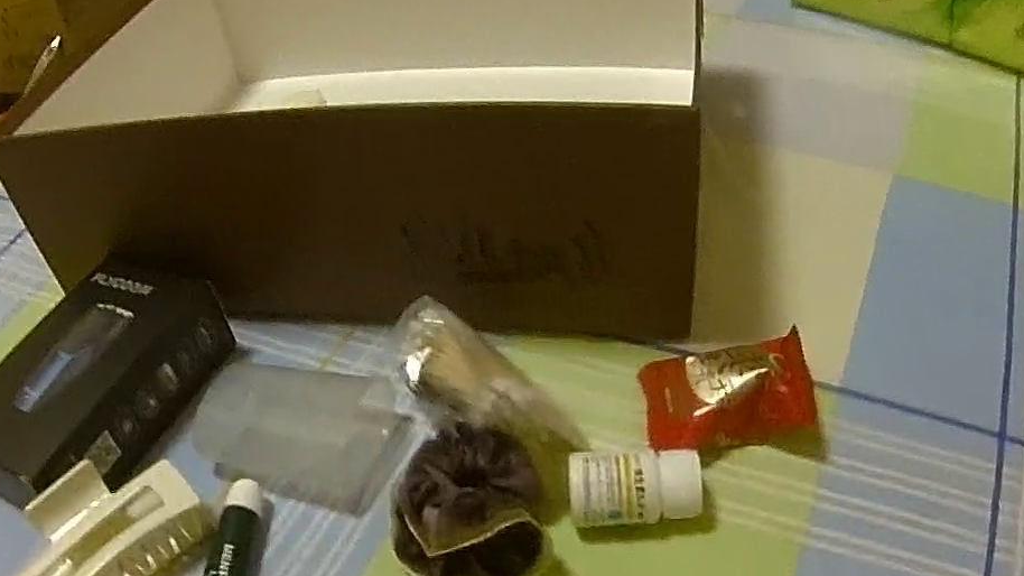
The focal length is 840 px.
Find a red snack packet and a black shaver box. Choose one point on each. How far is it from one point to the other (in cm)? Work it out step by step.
Red snack packet: pixel (751, 391), depth ≈ 30.7 cm
Black shaver box: pixel (115, 361), depth ≈ 34.0 cm
Gap across the image ≈ 26.1 cm
Depth gap = 34.0 - 30.7 = 3.3 cm
Distance = sqrt(gap across the image^2 + depth gap^2) = sqrt(26.1^2 + 3.3^2) = 26.3 cm
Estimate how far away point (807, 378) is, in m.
0.306
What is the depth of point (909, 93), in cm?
46.8
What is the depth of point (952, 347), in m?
0.335
